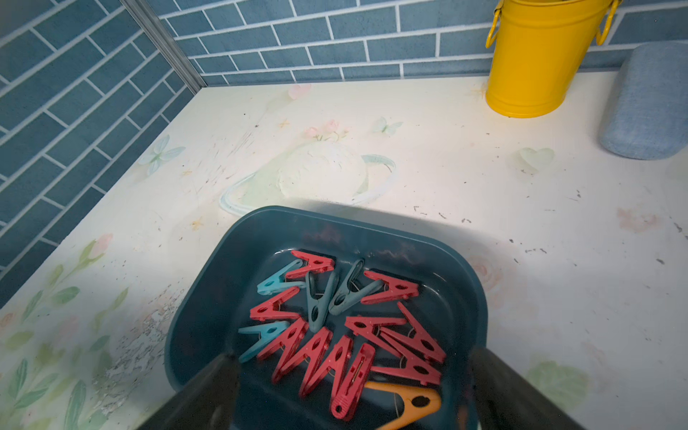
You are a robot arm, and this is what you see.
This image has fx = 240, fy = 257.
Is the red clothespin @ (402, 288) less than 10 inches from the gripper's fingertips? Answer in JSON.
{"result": true}
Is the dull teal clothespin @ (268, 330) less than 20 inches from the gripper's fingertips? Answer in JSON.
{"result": true}
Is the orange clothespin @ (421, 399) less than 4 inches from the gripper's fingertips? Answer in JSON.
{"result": false}
